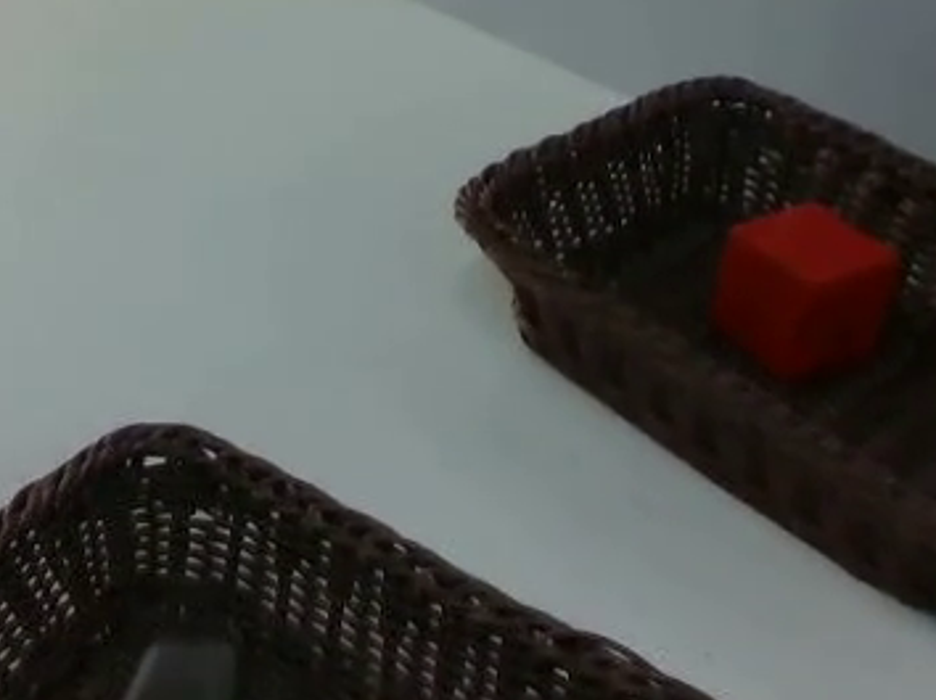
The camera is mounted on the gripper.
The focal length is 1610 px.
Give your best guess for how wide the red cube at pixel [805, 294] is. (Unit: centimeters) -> I'd put it at 7.4 centimeters.
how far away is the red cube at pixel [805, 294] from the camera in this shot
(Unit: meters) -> It's roughly 0.649 meters from the lens.
